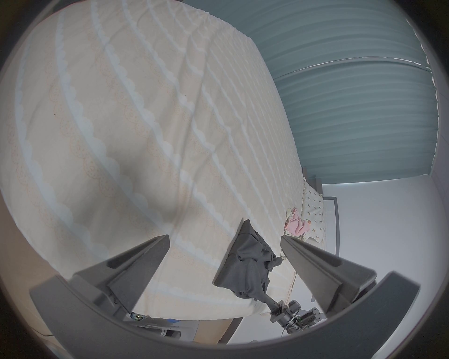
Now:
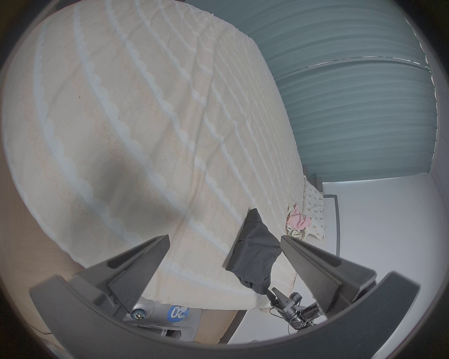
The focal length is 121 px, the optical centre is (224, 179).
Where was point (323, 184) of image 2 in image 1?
[323, 185]
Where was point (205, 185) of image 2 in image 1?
[192, 202]
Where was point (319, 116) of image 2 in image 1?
[319, 117]
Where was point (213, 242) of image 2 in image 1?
[203, 258]
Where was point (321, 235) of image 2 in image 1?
[320, 238]
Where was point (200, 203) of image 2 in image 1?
[187, 221]
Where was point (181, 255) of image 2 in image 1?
[168, 275]
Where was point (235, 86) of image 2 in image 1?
[230, 88]
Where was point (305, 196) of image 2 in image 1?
[304, 199]
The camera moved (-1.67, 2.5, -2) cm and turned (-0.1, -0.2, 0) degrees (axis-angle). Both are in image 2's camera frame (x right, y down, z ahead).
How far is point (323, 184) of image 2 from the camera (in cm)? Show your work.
Match in image 1: (323, 185)
Lens distortion: too large to triangulate
Depth by eye ~ 160.8 cm
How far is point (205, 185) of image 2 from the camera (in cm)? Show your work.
Match in image 1: (192, 202)
Lens distortion: small
Without the rotation = (192, 202) rotated by (0.1, 0.2, 0) degrees = (192, 202)
Disparity in y = 202 - 185 = 17 px
Pixels from centre = 202 - 179 = 23 px
Depth = (focal length * move down - pixels from centre * move ahead) / disparity = (121 * 2.5 - 23 * (-2)) / 17 = (302.5 - (-46)) / 17 = 348.5 / 17 = 20.5 cm
